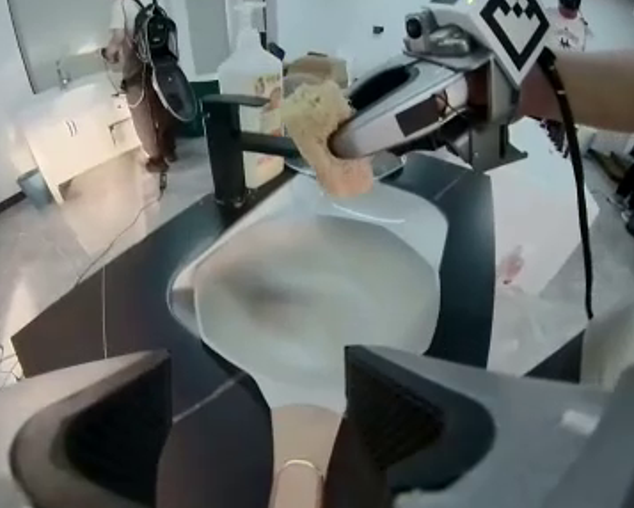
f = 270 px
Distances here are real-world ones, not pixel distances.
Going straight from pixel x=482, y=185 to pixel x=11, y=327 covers 189 centimetres.
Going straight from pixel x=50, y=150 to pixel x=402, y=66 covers 226 centimetres.
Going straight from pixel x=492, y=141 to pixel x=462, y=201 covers 36 centimetres.
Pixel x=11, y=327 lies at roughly 77 centimetres from the camera.
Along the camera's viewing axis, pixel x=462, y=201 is 51 centimetres out.
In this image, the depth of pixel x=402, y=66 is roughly 19 centimetres.
